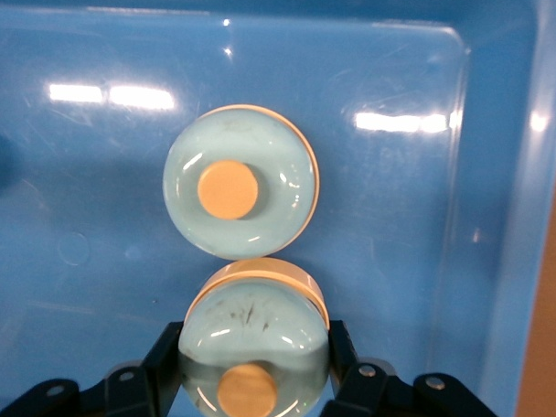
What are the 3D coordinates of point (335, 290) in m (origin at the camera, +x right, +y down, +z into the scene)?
(0.026, 0.038, 0.164)

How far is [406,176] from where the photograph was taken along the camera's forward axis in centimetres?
15.3

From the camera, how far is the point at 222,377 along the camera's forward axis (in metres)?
0.118

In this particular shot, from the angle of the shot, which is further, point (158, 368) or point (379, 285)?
point (379, 285)

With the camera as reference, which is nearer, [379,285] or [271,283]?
[271,283]

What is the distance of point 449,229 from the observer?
6.02 inches

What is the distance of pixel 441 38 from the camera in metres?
0.144

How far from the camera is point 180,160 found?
12.8 cm

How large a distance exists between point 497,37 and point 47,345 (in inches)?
9.64

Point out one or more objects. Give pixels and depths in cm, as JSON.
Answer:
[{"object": "tan button", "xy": [248, 394], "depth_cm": 11.7}]

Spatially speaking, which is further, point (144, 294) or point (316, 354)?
point (144, 294)

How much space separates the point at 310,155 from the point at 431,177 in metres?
0.055

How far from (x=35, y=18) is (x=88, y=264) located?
0.113m

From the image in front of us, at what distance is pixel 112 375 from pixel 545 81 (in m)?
0.173

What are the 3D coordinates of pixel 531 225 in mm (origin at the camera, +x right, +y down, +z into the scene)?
(90, 6, 125)

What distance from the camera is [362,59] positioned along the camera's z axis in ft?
0.485

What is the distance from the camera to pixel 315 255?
0.162m

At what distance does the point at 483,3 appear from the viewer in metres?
0.129
